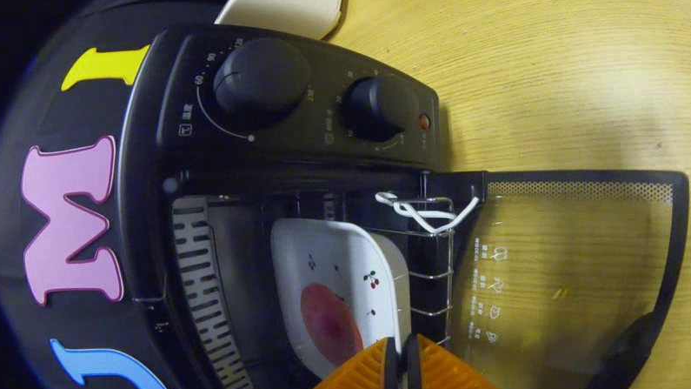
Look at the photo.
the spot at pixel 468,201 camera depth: 143 mm
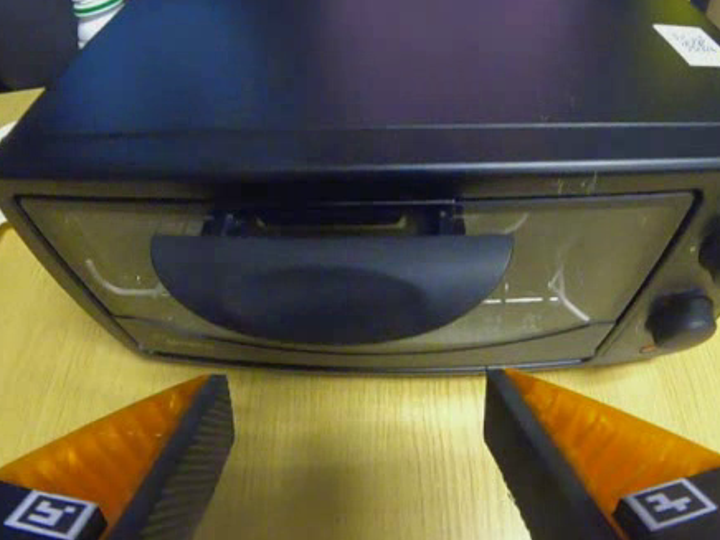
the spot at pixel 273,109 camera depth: 165 mm
